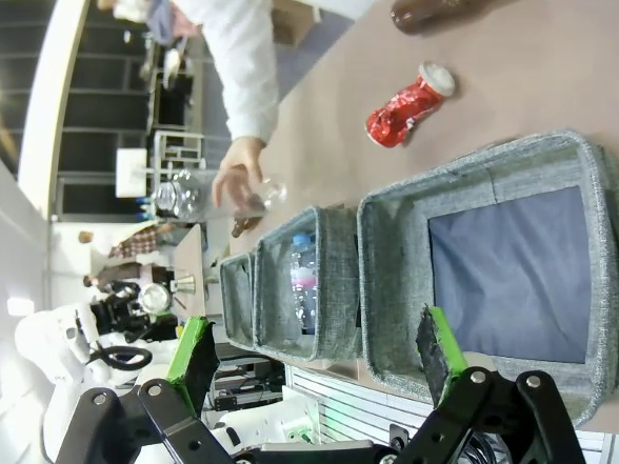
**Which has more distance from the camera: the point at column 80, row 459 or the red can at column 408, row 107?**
the red can at column 408, row 107

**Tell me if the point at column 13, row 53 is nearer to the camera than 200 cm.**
nope

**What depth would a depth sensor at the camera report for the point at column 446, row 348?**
around 11.2 cm

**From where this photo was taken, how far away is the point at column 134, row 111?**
around 538.6 cm

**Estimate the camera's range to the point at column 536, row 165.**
around 31.1 cm

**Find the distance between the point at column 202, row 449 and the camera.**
around 7.3 cm

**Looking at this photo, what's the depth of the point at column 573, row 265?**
around 28.3 cm

